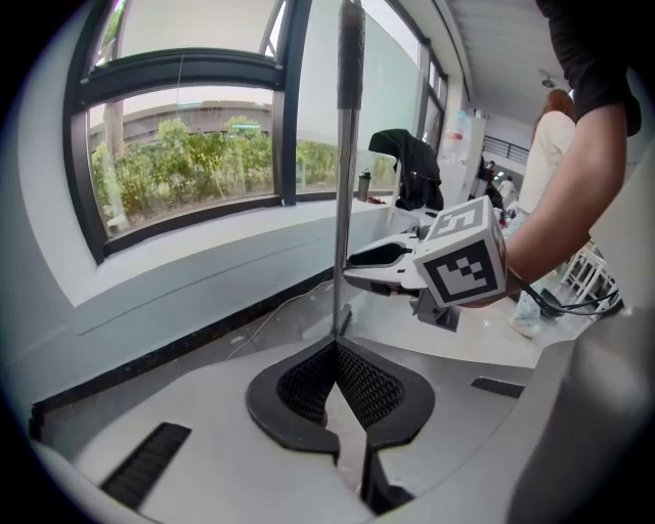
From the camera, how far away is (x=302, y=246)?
0.62m

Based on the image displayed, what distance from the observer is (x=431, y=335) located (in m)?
0.61

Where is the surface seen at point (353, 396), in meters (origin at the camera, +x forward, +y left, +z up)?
(0.081, -0.014, -0.088)

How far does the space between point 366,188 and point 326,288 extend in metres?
0.74

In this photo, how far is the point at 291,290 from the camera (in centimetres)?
69.0

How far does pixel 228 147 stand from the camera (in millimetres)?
529

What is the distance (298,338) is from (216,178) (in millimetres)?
788

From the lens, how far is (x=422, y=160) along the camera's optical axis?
28.89 inches

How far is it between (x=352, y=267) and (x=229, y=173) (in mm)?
758

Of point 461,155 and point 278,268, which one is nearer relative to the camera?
point 278,268

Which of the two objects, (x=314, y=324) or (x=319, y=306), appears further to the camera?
(x=319, y=306)

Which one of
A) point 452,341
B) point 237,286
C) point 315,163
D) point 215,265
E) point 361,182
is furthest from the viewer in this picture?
point 361,182

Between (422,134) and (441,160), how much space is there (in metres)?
0.58

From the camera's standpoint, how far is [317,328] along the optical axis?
619 millimetres

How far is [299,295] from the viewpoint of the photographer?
0.74 m

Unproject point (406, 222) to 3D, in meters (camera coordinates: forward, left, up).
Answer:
(0.800, -0.413, 0.215)

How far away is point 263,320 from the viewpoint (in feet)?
2.01
